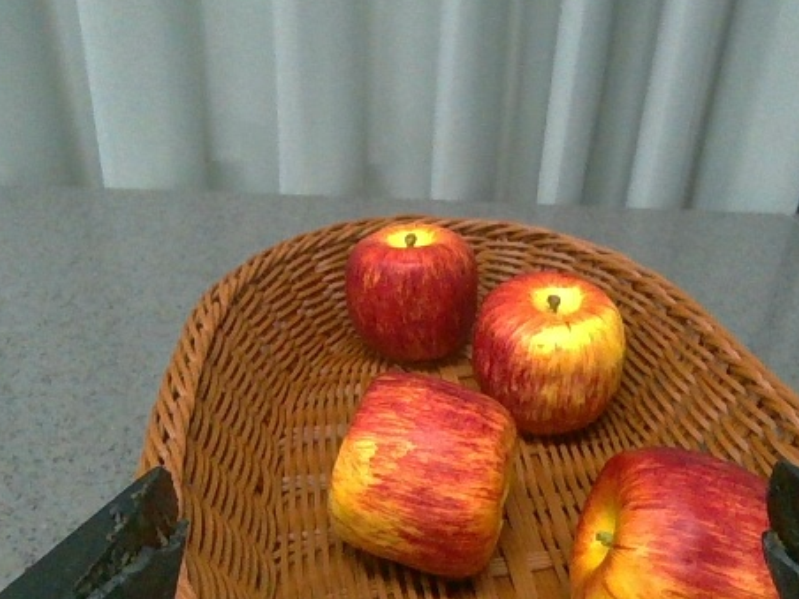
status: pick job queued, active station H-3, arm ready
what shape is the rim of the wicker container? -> The rim is curved and rounded, like part of an oval.
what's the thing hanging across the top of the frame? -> It's a pale, pleated curtain.
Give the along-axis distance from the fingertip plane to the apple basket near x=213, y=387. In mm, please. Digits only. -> 166
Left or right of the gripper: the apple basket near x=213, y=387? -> left
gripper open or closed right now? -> It's open, with the fingers wide apart.
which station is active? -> The active station is H-3.
